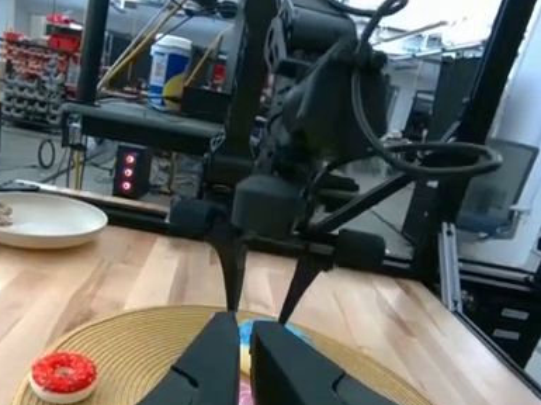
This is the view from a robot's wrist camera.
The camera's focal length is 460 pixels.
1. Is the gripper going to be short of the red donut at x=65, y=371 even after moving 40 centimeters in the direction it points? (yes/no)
No
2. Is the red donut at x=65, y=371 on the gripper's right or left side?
Left.
